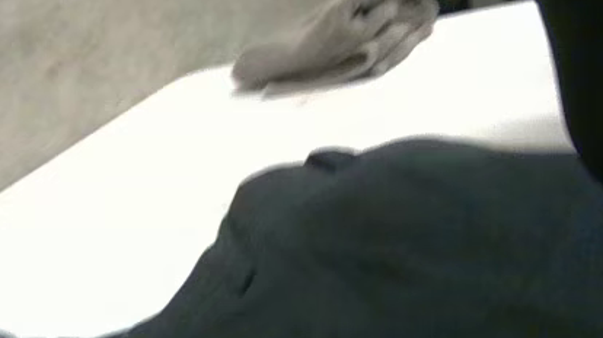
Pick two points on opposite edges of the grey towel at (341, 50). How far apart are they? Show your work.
Real size ≈ 8.3 cm
Opposite edges: (319, 12), (357, 77)
Size in the image = √((357 - 319)² + (77 - 12)²) = 75 px
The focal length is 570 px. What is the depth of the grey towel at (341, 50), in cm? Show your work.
Depth = focal length · real size / size in the image = 570 · 8.3 / 75 = 63.1 cm
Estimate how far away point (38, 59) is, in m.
0.795
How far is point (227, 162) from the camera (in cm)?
54.3
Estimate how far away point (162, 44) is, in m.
0.991
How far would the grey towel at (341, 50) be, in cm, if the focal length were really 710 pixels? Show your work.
Depth = focal length · real size / size in the image = 710 · 8.3 / 75 = 78.6 cm
